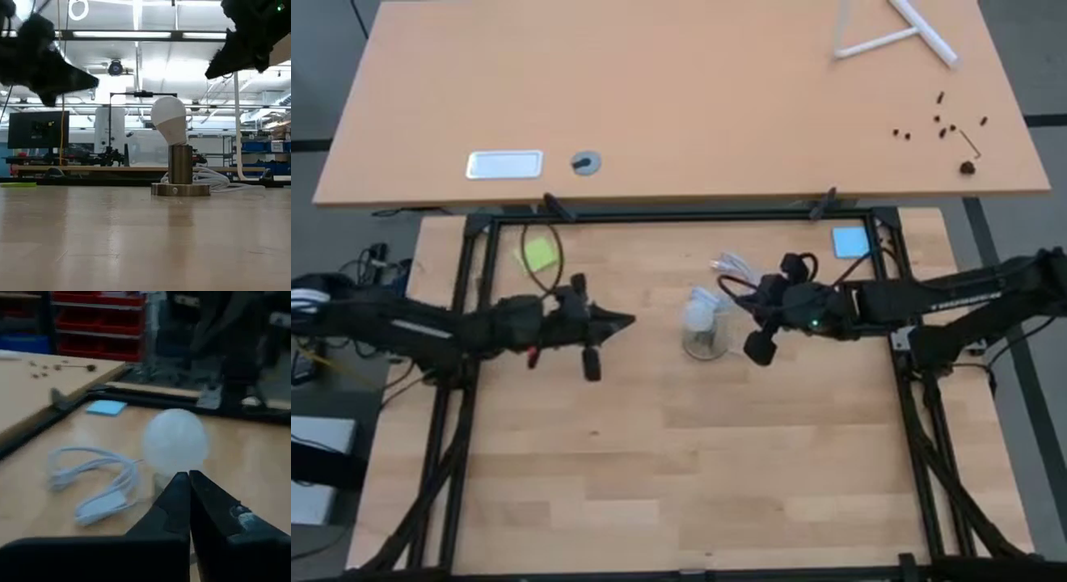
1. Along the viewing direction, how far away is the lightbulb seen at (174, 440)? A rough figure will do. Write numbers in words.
Twenty-three centimetres
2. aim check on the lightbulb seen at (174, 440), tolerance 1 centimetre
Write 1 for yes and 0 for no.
0
